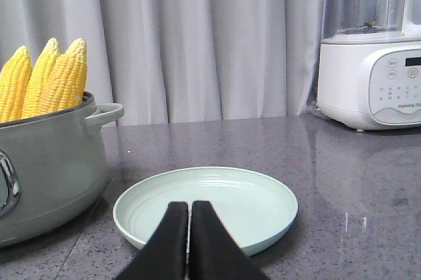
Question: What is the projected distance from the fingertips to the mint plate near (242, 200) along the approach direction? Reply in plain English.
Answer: The approach-axis offset between the TCP and the mint plate near (242, 200) is 275mm.

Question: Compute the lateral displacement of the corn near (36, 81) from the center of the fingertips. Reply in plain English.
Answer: Taken left-right from the claw, the corn near (36, 81) is located 198mm to the left.

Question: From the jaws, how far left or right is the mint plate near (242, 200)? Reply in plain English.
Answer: Relative to the jaws, the side-to-side position of the mint plate near (242, 200) is 64mm to the right.

